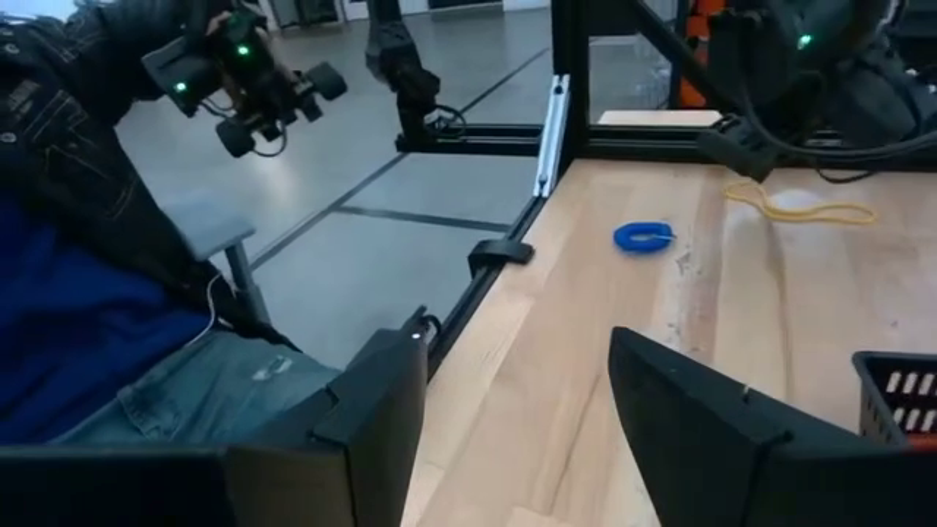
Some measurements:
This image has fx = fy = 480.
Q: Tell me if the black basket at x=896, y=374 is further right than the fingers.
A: Yep
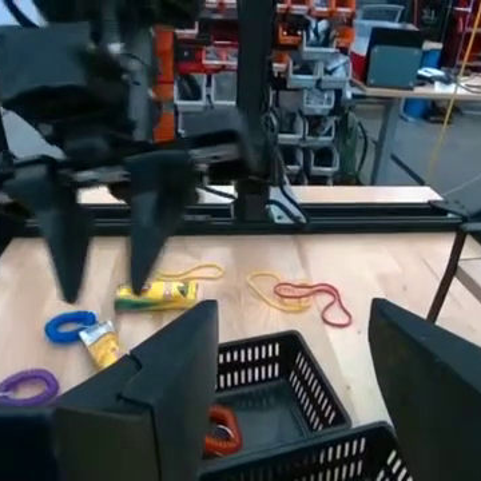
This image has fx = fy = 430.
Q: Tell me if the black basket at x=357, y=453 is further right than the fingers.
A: Yep
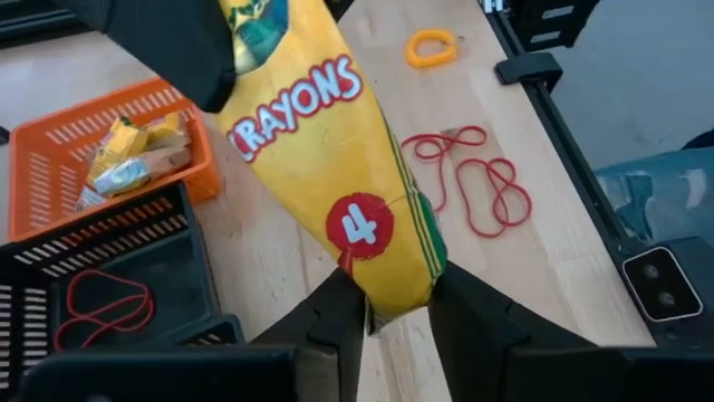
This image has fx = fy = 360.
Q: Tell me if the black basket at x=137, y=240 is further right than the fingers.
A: Nope
